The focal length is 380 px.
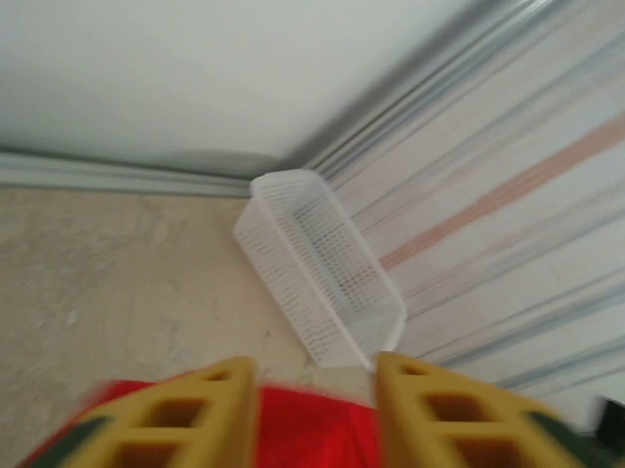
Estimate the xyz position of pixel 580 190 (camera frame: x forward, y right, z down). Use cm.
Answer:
(61.8, 44.7, -6.7)

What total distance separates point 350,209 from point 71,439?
77.7 centimetres

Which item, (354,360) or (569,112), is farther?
(569,112)

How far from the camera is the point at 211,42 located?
48.3 cm

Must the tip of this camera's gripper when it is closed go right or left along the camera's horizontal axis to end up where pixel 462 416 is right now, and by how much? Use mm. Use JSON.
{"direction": "right", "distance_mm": 28}

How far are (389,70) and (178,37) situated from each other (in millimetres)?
444

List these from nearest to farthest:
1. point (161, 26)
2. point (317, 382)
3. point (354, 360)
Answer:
point (161, 26), point (354, 360), point (317, 382)

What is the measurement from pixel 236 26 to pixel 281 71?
131 millimetres

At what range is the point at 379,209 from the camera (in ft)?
2.591

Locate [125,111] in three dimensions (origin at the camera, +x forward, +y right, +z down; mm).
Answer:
(518, -251, -165)

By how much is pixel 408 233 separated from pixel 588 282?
12.09 inches

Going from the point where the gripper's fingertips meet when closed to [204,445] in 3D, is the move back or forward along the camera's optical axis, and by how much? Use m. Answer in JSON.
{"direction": "back", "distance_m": 0.037}

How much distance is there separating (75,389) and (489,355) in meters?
0.656

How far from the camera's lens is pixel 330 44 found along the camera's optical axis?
59.8cm

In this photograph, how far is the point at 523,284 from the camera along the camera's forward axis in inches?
26.15

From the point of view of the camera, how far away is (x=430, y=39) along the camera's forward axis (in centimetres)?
71.7

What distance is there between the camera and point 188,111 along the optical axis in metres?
0.580

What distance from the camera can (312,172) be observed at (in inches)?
30.10

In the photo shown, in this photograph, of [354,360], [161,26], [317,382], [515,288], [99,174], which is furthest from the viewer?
[515,288]

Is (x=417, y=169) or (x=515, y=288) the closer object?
(x=515, y=288)

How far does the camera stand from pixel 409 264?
2.504ft

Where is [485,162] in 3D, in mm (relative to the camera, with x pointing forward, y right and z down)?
(685, 321, -125)

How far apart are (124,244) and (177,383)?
44.3 centimetres

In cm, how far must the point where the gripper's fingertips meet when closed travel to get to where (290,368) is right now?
51.7

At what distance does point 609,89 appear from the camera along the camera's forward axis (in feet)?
1.943

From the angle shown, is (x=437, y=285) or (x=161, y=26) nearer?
(x=161, y=26)

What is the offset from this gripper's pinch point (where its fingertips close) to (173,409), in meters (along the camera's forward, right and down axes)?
(-0.023, -0.026, -0.001)
